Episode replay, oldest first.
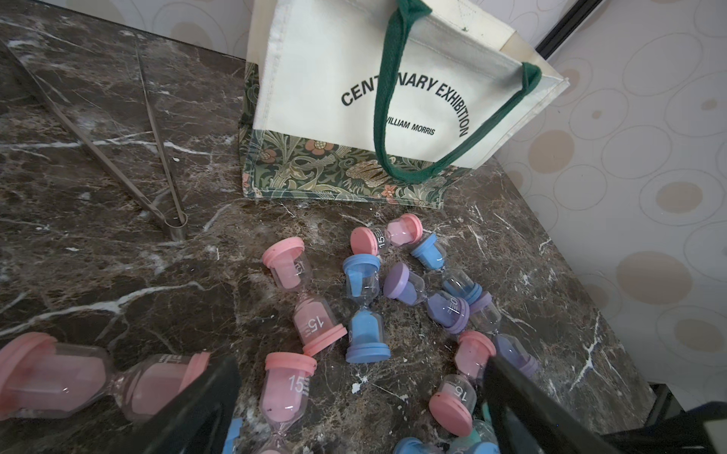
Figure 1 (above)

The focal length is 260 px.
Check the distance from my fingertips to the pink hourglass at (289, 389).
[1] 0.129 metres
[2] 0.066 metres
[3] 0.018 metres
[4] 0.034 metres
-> 1
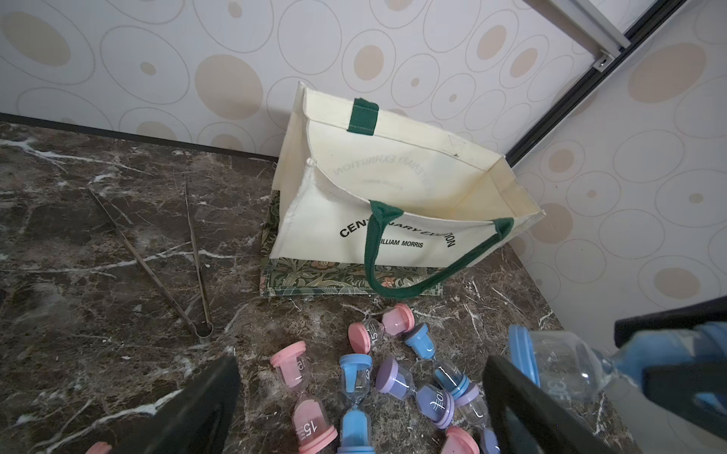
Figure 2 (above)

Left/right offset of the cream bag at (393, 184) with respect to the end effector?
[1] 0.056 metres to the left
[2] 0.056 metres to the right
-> 2
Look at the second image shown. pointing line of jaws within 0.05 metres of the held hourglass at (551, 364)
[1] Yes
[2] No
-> 2
